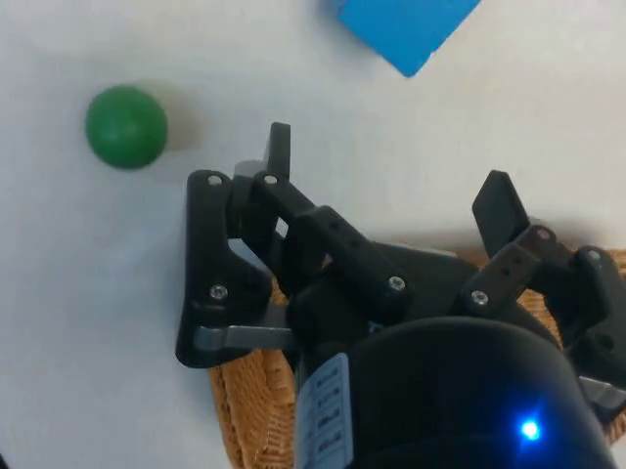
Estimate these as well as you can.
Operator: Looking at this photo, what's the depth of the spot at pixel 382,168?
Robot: approx. 14.7in
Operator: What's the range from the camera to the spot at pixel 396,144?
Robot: approx. 14.4in
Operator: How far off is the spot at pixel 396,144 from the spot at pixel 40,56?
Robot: approx. 8.1in
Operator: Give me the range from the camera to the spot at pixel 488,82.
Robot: approx. 13.6in
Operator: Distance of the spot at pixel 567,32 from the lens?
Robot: approx. 13.1in
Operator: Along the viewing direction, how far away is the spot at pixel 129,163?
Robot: approx. 12.4in
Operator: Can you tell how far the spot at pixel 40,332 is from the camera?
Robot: approx. 17.0in
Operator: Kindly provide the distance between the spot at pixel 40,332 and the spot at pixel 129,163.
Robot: approx. 7.4in
